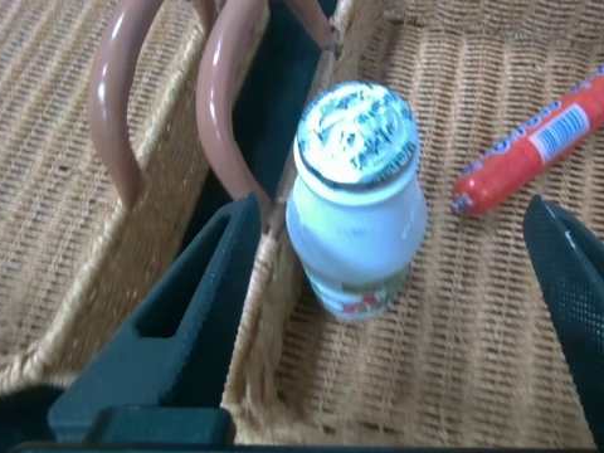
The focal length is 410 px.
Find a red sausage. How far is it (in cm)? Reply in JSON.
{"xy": [553, 126], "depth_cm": 24.1}
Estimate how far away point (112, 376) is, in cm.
7.2
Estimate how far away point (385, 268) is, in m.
0.145
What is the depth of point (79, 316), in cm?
17.8
